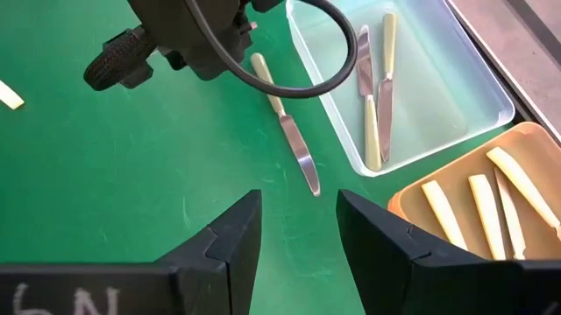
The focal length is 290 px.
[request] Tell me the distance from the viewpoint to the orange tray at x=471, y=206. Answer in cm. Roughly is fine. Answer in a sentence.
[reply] The depth of the orange tray at x=471, y=206 is 35 cm.
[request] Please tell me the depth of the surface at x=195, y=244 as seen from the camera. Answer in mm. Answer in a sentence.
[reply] In camera coordinates, the surface at x=195, y=244 has a depth of 65 mm.
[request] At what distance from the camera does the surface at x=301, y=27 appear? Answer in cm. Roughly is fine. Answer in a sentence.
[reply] In camera coordinates, the surface at x=301, y=27 has a depth of 43 cm.
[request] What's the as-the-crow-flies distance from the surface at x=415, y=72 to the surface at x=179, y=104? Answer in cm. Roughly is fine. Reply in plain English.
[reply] Straight-line distance, the surface at x=415, y=72 to the surface at x=179, y=104: 34 cm.
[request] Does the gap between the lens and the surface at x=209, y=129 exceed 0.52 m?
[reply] no
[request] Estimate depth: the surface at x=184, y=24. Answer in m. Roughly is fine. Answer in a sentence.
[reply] Relative to the camera, the surface at x=184, y=24 sits at a depth of 0.19 m.
